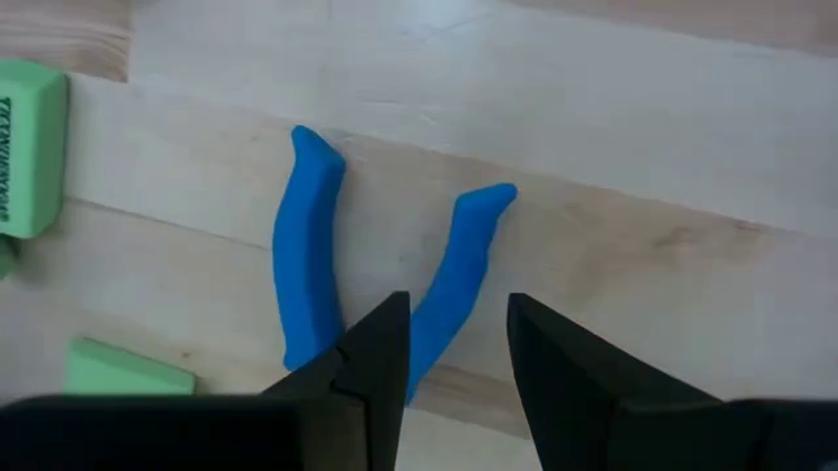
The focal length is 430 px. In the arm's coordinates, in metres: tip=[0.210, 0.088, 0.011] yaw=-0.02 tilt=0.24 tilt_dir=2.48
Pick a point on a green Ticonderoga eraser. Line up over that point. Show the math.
Green Ticonderoga eraser: at (33, 84)
Spot straight below the gripper: (463, 298)
Offset right in the image: about -0.139 m
Offset up in the image: about 0.059 m
Image right, in the arm's axes = (cos(yaw), sin(yaw)) = (cos(-0.02), sin(-0.02)) = (1.000, -0.020)
Image up, in the arm's axes = (-sin(yaw), cos(yaw)) = (0.020, 1.000)
Move = offset right * image right + offset up * image up = -0.139 * (1.000, -0.020) + 0.059 * (0.020, 1.000) = (-0.138, 0.062) m
Goal = tip + move = (0.210, 0.088) + (-0.138, 0.062) = (0.072, 0.150) m
Distance to move = sqrt((-0.138)^2 + 0.062^2) = 0.151 m
Already lined up (within 0.02 m)? 0.151 >= 0.02, so no
